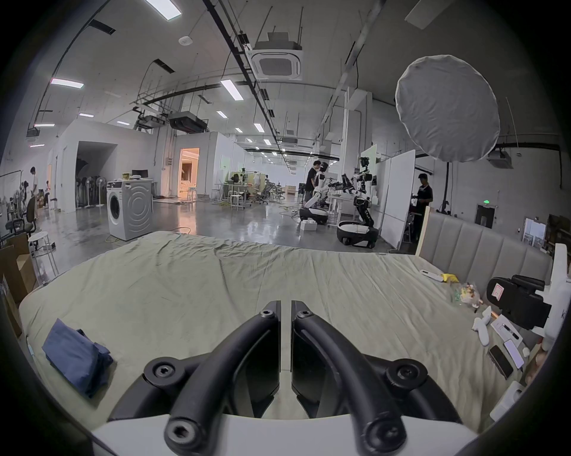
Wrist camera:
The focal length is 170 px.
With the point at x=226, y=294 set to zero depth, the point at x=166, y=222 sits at 267 cm.
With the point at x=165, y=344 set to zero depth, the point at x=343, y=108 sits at 521 cm.
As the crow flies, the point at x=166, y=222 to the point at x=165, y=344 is 378 cm.
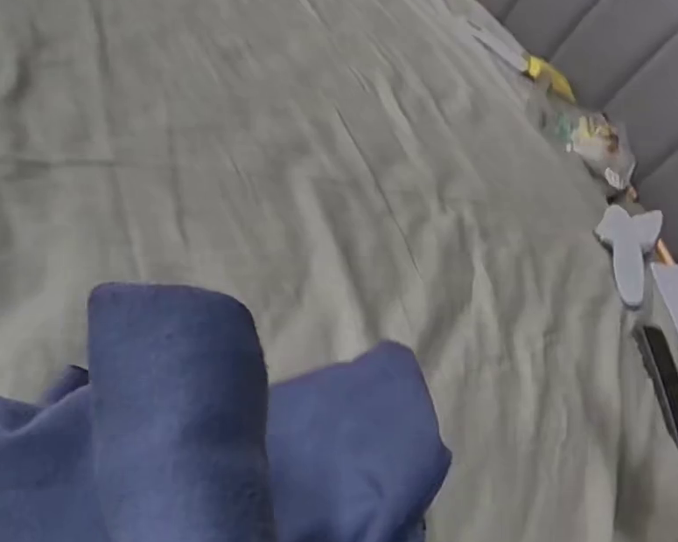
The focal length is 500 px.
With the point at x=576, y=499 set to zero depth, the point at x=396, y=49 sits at 29 cm.
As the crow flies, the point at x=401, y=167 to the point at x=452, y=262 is 10 cm.
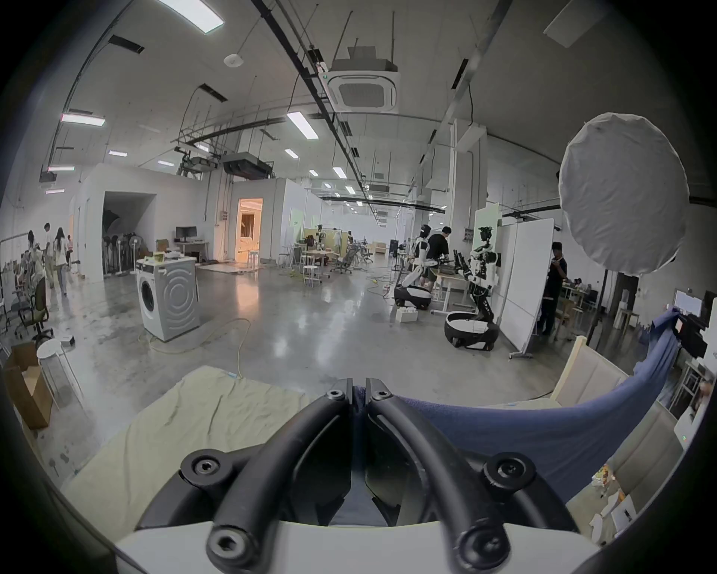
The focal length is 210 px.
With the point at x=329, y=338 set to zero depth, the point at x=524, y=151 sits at 212 cm.
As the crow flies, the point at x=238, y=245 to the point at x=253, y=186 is 208 cm.
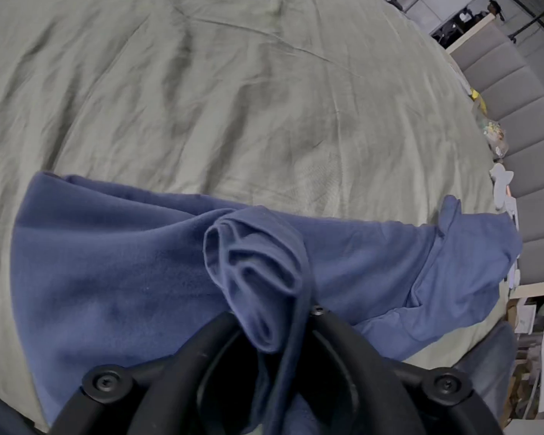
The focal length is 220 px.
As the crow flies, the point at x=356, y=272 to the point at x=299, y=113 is 13 cm.
